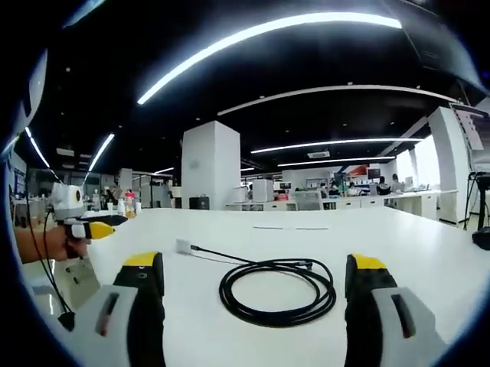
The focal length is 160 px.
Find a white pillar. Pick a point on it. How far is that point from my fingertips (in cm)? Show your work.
Where the fingertips would meet: pixel (267, 252), depth ≈ 12.8 cm
White pillar: pixel (210, 144), depth ≈ 333.8 cm
Forward = object depth − fingertip depth = 333.8 − 12.8 = 321.0 cm
Right of the fingertips ≈ -96.9 cm
Down from the fingertips ≈ -95.5 cm
Total distance = √(forward² + right² + down²) = √(321.0² + (-96.9)² + (-95.5)²) = 348.6 cm
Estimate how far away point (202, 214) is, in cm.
115.6
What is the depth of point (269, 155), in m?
5.391
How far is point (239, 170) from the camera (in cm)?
406.5
